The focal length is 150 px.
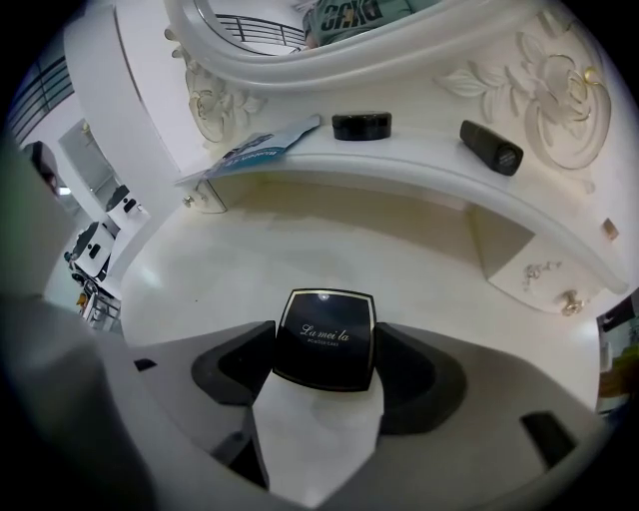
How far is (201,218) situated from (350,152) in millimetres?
327

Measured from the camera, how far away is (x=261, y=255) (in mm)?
171

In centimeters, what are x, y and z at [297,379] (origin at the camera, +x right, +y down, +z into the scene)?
(-1.6, 8.6, 8.2)

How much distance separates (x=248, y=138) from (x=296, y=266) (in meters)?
0.21

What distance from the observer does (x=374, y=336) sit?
0.09 metres

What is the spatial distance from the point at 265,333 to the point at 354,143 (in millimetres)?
148

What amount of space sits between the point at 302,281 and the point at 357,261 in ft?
0.19

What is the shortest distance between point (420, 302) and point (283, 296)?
0.12m

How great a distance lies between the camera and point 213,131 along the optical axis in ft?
0.73

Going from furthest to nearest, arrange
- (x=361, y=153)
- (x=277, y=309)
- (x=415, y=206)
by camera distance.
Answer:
1. (x=415, y=206)
2. (x=277, y=309)
3. (x=361, y=153)

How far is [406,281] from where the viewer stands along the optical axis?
0.12 metres

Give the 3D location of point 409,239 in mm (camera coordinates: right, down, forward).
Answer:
(95, -13, 148)

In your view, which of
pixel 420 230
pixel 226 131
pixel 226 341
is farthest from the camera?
pixel 226 131

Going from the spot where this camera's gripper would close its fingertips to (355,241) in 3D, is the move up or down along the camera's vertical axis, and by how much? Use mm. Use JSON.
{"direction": "up", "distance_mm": 64}

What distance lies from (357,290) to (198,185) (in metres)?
0.29

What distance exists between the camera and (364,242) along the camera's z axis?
15.6 centimetres

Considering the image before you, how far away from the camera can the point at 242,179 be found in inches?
9.89

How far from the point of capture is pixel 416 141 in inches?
3.64

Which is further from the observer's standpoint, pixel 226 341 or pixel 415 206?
pixel 415 206

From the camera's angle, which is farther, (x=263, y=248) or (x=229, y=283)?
(x=263, y=248)

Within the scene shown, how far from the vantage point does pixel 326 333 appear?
3.61 inches

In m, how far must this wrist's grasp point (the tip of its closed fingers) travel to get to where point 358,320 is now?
0.04

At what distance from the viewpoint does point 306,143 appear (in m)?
0.12

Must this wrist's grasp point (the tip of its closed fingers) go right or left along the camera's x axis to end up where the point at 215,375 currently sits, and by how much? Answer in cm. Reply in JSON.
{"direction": "left", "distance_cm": 3.4}

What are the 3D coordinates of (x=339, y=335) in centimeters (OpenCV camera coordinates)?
(1.2, 5.5, 9.0)

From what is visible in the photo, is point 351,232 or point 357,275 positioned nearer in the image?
point 357,275

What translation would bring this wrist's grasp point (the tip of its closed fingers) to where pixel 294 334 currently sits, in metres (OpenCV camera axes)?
(-0.012, 0.005, -0.012)
